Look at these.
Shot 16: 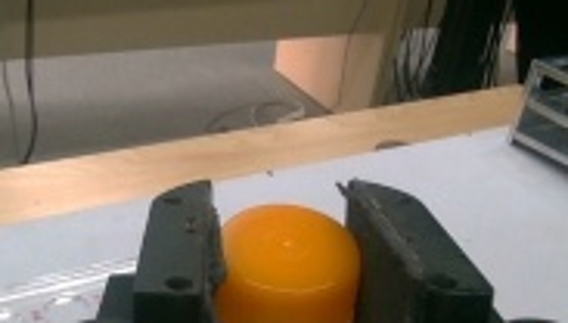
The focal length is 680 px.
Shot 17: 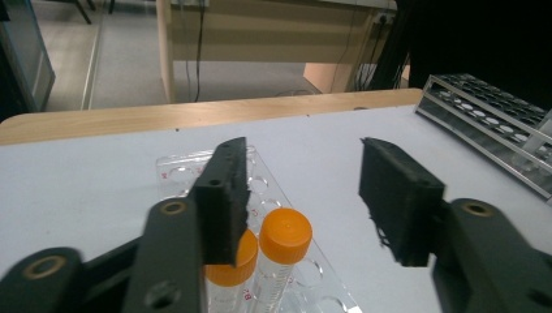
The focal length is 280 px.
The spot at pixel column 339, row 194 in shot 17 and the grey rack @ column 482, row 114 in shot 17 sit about 11.7 inches from each other.
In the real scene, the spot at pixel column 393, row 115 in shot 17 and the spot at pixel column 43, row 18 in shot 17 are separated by 130.2 inches, point to point.
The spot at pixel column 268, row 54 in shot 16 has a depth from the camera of 104.5 inches.
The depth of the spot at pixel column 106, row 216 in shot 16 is 16.5 inches.
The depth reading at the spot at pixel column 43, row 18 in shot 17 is 100.4 inches.
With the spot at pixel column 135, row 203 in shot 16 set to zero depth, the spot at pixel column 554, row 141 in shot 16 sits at 4.7 inches.
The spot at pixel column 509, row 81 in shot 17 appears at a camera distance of 38.0 inches.
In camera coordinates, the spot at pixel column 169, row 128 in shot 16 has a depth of 78.7 inches.
